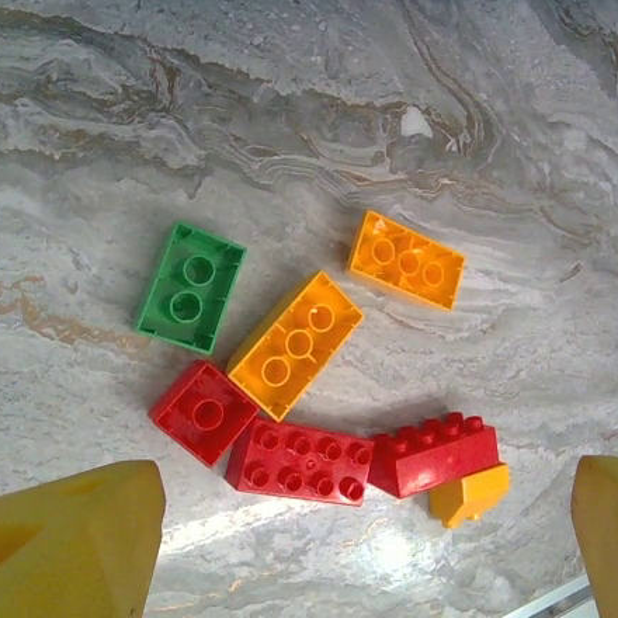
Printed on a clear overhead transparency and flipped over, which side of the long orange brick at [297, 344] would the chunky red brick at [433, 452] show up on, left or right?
left

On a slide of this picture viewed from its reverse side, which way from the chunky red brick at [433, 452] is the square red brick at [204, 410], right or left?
right

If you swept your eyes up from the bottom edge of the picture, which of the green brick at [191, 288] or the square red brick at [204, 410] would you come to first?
the square red brick

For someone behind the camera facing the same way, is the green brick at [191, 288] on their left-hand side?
yes

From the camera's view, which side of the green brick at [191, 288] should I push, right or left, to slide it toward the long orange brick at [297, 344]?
left

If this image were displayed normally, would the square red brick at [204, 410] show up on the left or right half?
left

